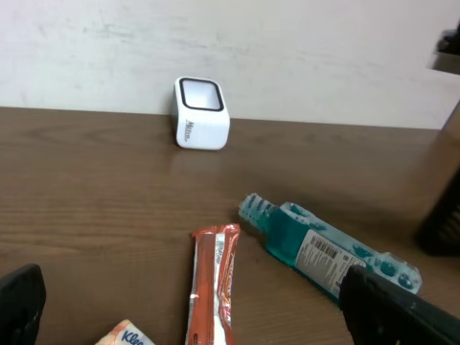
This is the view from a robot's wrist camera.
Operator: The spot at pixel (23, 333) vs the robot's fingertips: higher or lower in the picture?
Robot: Lower
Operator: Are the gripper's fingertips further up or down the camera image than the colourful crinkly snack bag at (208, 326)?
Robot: Up
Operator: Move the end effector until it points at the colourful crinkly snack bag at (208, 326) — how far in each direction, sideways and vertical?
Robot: 1.5 cm to the right / 14.8 cm down
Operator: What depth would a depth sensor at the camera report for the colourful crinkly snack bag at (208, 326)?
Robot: Roughly 24.9 cm
